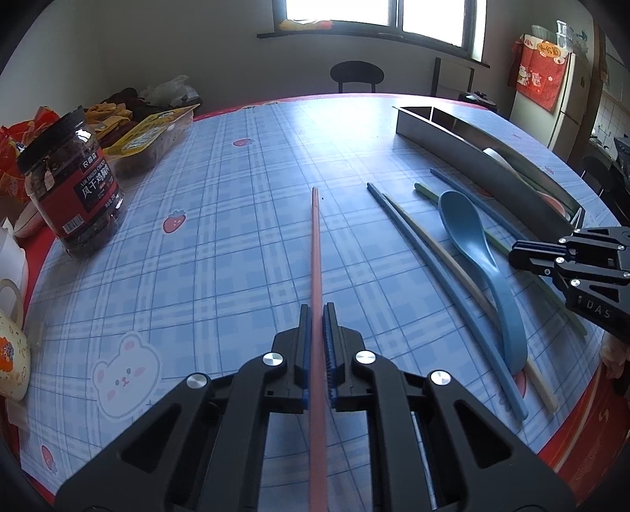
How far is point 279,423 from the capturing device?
0.096 metres

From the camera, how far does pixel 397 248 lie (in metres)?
0.167

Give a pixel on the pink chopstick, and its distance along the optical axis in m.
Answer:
(316, 244), 0.164 m

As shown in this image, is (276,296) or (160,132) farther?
(160,132)

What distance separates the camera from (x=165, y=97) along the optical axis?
0.658 metres

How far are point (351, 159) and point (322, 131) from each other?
0.091 metres

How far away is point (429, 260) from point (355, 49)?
1286 mm

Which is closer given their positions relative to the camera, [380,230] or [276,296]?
[276,296]

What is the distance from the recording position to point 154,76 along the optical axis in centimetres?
71.4

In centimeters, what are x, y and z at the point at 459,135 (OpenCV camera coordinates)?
(21.8, -17.7, 28.7)

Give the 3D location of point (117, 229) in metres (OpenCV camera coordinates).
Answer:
(-0.208, -0.024, 0.192)

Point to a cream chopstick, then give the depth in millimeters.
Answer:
[460, 271], 145 millimeters

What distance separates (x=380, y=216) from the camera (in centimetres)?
18.9

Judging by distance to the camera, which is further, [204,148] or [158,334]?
[204,148]

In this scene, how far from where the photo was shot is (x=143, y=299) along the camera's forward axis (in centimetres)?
14.1

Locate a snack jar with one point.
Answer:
[71,185]

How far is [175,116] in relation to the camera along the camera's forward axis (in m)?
0.311

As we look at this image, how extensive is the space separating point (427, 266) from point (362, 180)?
109 mm

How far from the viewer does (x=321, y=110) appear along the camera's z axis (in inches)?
14.81

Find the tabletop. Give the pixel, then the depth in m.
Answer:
(236, 244), 0.173 m

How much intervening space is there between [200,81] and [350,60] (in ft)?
2.447
